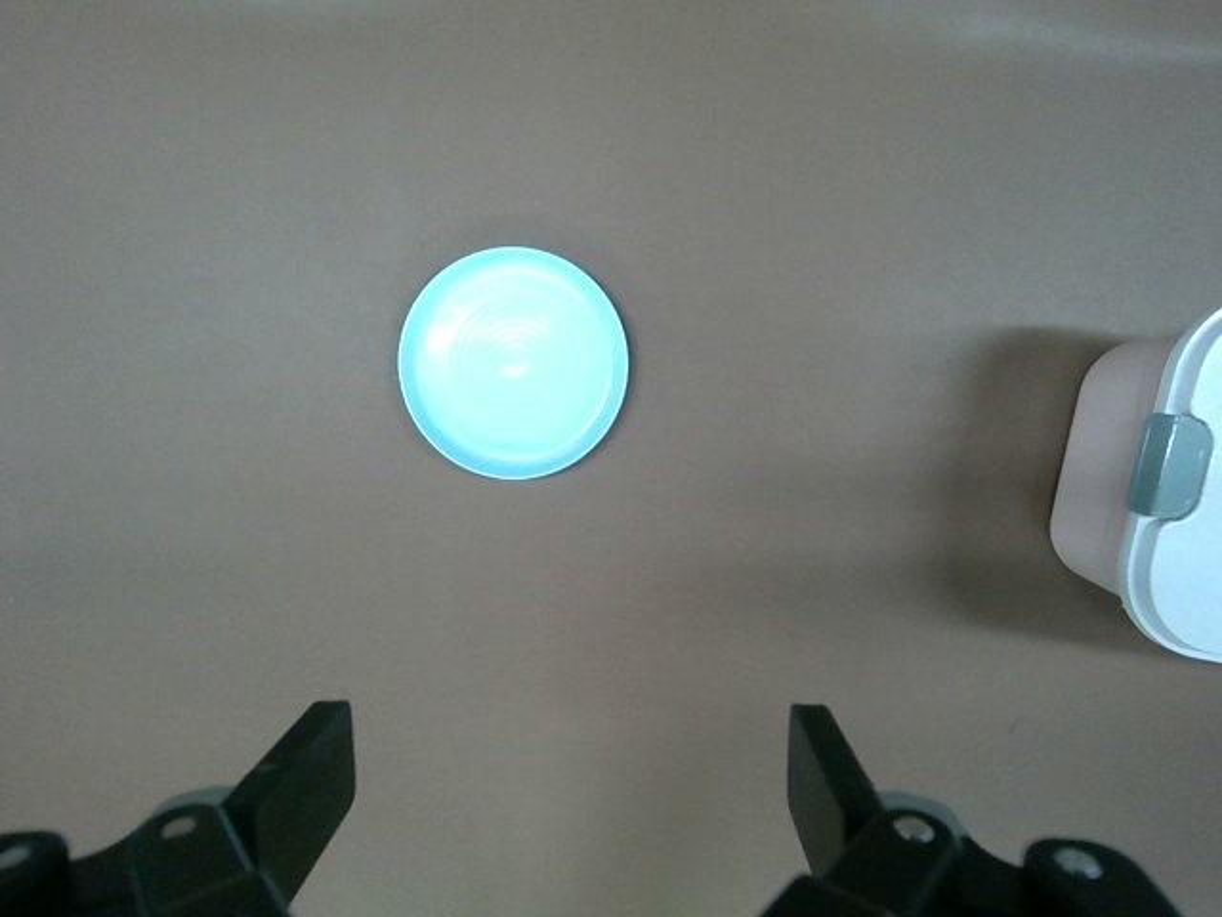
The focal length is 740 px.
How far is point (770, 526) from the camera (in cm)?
62.4
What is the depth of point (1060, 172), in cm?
58.9
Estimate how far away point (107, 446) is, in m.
0.625
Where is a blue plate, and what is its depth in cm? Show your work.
Pixel: (510, 344)
Edges: (513, 247), (513, 478)
Span in the image = 478 − 247 = 231 px
True span ≈ 18.6 cm
Depth = focal length × true span ÷ span in the image = 740 × 18.6 ÷ 231 = 59.6 cm
